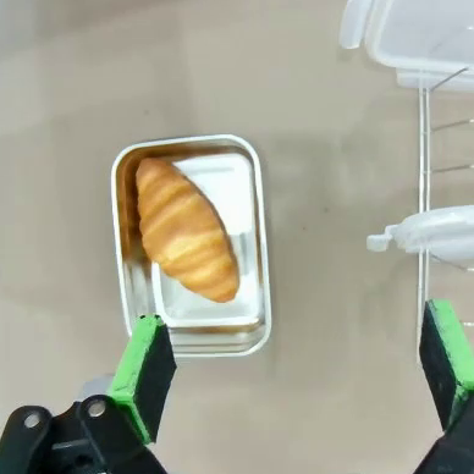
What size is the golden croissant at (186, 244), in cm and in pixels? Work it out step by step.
Physical span ~ 13.6 cm
Edges: (149, 158), (210, 298)
Span in pixels = sqrt((210 - 149)**2 + (298 - 158)**2) = 153 px
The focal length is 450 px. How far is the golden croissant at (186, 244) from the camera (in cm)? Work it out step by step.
Depth = focal length * physical span / span in pixels = 450 * 13.6 / 153 = 40.0 cm
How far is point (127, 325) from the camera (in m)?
0.37
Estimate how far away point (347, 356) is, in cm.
41.9
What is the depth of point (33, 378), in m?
0.43
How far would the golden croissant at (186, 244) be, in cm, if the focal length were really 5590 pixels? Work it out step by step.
Depth = focal length * physical span / span in pixels = 5590 * 13.6 / 153 = 496.9 cm
